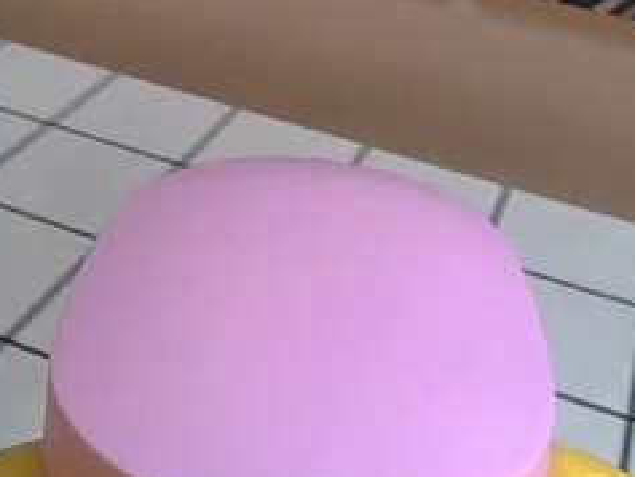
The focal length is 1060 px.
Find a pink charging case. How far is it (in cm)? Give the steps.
Pixel: (301, 381)
Opposite edges: (47, 429), (543, 476)
Span in the image = sqrt((543 - 47)^2 + (476 - 429)^2) = 498 px
True span: about 3.5 cm
Depth = focal length * true span / span in the image = 1060 * 3.5 / 498 = 7.4 cm
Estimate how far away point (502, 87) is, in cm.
75.9
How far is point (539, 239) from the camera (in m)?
0.664
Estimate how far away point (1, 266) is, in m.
0.584
